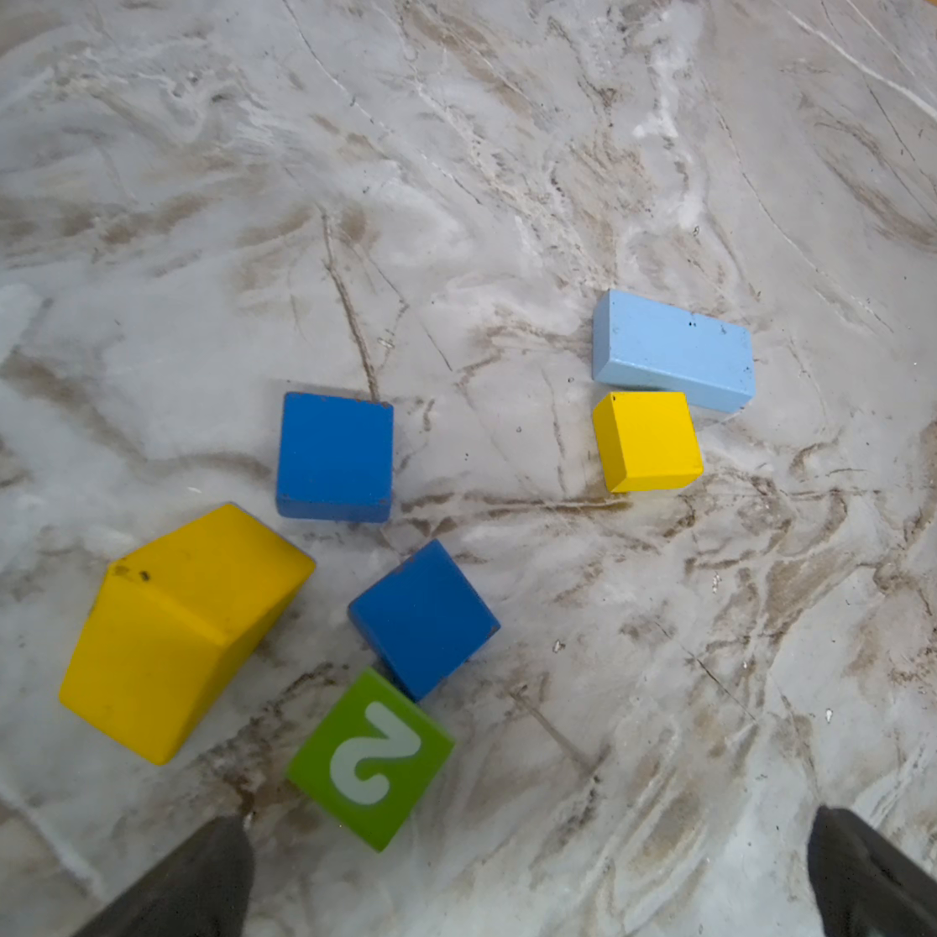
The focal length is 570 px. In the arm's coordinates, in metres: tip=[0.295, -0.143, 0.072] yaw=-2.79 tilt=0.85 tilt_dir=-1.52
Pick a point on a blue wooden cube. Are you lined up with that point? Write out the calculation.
Blue wooden cube: at (334, 479)
Going straight down, the gripper lands at: (450, 813)
Gap right in the picture ≈ -0.039 m
Gap up in the picture ≈ 0.080 m
Picture right, in the arm's axes = (cos(yaw), sin(yaw)) = (cos(-2.79), sin(-2.79)) = (-0.939, -0.344)
Picture up, in the arm's axes = (-sin(yaw), cos(yaw)) = (0.344, -0.939)
Move = gap right × picture right + gap up × picture up = -0.039 × (-0.939, -0.344) + 0.080 × (0.344, -0.939) = (0.064, -0.062) m
Target = tip + move = (0.295, -0.143) + (0.064, -0.062) = (0.359, -0.205) m
Length of the move = √(0.064² + (-0.062)²) = 0.089 m
Lined up (within 0.02 m)? 0.089 ≥ 0.02, so no
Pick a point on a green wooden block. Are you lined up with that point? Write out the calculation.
Green wooden block: at (368, 763)
Going straight down, the gripper lands at: (450, 813)
Gap right in the picture ≈ -0.024 m
Gap up in the picture ≈ 0.013 m
Picture right, in the arm's axes = (cos(yaw), sin(yaw)) = (cos(-2.79), sin(-2.79)) = (-0.939, -0.344)
Picture up, in the arm's axes = (-sin(yaw), cos(yaw)) = (0.344, -0.939)
Move = gap right × picture right + gap up × picture up = -0.024 × (-0.939, -0.344) + 0.013 × (0.344, -0.939) = (0.027, -0.004) m
Target = tip + move = (0.295, -0.143) + (0.027, -0.004) = (0.322, -0.147) m
Length of the move = √(0.027² + (-0.004)²) = 0.027 m
Lined up (within 0.02 m)? 0.027 ≥ 0.02, so no
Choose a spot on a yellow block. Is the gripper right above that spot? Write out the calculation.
Yellow block: at (200, 592)
Going straight down, the gripper lands at: (450, 813)
Gap right in the picture ≈ -0.064 m
Gap up in the picture ≈ 0.047 m
Picture right, in the arm's axes = (cos(yaw), sin(yaw)) = (cos(-2.79), sin(-2.79)) = (-0.939, -0.344)
Picture up, in the arm's axes = (-sin(yaw), cos(yaw)) = (0.344, -0.939)
Move = gap right × picture right + gap up × picture up = -0.064 × (-0.939, -0.344) + 0.047 × (0.344, -0.939) = (0.076, -0.022) m
Target = tip + move = (0.295, -0.143) + (0.076, -0.022) = (0.371, -0.165) m
Length of the move = √(0.076² + (-0.022)²) = 0.079 m
Lined up (within 0.02 m)? 0.079 ≥ 0.02, so no
